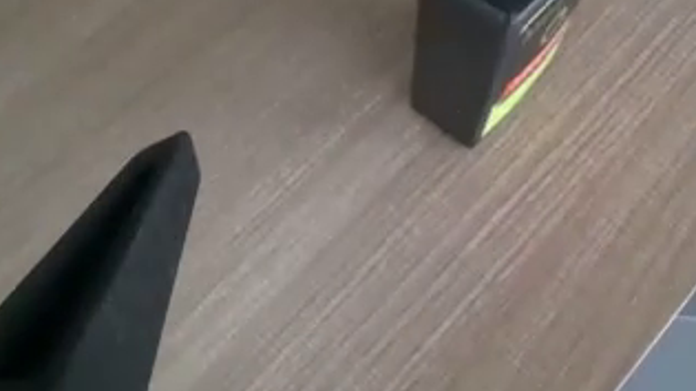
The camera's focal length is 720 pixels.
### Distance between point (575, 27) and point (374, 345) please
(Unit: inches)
7 inches.

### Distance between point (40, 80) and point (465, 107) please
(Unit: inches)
7 inches.

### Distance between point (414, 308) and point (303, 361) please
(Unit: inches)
2 inches.

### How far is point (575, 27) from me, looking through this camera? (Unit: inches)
12 inches.

